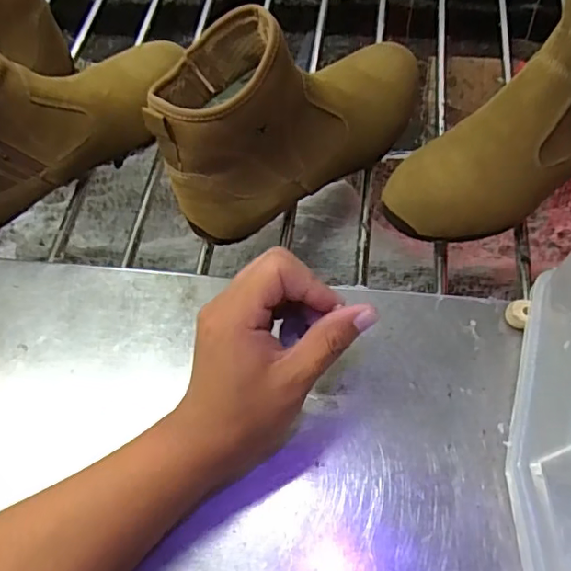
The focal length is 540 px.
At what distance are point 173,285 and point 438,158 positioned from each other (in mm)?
243

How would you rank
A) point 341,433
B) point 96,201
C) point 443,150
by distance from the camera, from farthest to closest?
point 96,201 > point 443,150 > point 341,433

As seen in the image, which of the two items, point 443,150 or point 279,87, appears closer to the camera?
point 279,87

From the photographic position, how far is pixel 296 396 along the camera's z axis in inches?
11.62

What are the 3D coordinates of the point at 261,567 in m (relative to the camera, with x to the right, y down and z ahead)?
(-0.015, 0.177, 0.336)

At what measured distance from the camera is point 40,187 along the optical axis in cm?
50.7

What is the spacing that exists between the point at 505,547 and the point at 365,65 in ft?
1.368

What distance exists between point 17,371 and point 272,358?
0.756 feet

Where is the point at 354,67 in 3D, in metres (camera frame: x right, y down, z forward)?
(0.065, -0.204, 0.515)

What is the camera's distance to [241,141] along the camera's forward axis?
419mm

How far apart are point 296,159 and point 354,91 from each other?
0.095 meters

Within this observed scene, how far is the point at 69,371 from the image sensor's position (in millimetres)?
409

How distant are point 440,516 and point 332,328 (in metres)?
0.154

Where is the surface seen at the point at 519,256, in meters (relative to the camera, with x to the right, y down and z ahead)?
(0.208, -0.026, 0.480)

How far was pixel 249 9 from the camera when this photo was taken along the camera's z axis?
0.397 m

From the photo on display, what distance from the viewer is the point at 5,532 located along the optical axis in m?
0.296

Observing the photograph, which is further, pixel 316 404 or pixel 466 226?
pixel 466 226

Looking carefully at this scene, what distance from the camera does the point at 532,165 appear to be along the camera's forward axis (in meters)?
0.452

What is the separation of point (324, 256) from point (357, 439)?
0.269 metres

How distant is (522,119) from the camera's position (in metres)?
0.446

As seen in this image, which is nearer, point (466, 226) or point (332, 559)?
point (332, 559)

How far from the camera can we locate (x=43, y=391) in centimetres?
40.1

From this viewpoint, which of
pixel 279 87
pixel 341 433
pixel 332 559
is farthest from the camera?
pixel 279 87
